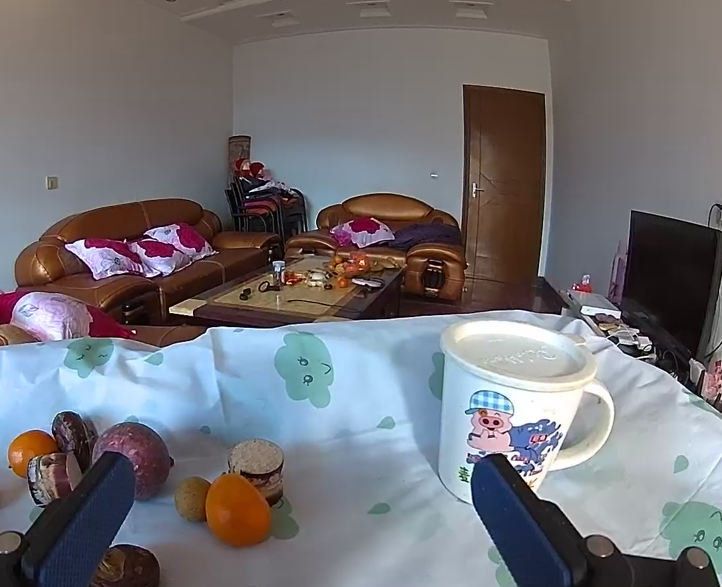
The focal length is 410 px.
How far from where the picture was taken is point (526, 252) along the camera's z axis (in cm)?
417.4

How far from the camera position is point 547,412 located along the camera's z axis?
0.626ft

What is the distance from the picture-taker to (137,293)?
6.377 ft

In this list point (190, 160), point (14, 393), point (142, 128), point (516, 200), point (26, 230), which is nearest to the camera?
point (14, 393)

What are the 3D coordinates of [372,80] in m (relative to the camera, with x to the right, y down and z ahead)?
(0.190, -2.300, 4.016)

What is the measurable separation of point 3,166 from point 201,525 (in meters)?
2.795

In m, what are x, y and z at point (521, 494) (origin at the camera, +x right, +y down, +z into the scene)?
(0.038, 0.044, 0.080)

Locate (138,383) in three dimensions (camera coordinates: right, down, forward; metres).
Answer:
(-0.158, 0.062, 0.255)

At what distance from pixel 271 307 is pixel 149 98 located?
8.968 feet

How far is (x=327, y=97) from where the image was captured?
4126 millimetres

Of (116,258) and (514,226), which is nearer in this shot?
(116,258)

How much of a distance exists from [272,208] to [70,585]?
4.030 m

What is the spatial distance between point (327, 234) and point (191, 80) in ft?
7.091

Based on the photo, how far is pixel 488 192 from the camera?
4.115 metres

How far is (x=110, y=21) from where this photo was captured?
2.359 meters

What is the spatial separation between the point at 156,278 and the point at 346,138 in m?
2.722

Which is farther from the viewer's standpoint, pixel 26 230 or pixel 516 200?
pixel 516 200

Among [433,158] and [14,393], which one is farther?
[433,158]

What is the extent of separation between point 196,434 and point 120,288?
76.58 inches

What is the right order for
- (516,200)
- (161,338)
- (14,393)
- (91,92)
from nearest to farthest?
(14,393) < (161,338) < (91,92) < (516,200)

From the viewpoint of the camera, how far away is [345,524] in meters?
0.203

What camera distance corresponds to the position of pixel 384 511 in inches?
8.50

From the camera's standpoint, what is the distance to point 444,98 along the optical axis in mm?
3943
